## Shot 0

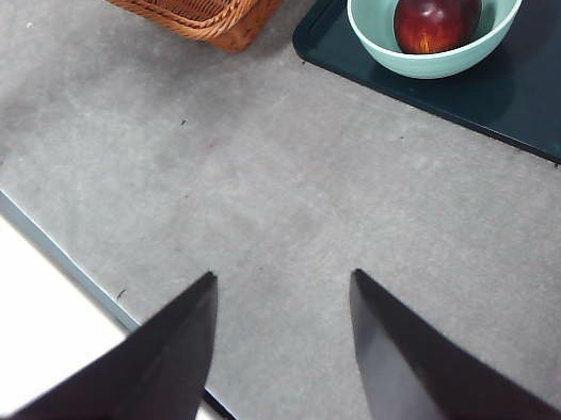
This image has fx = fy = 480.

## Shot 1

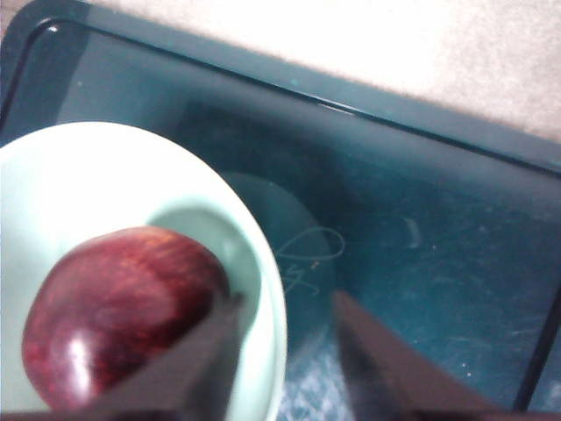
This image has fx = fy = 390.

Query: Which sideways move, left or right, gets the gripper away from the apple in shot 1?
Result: right
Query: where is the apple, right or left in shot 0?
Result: right
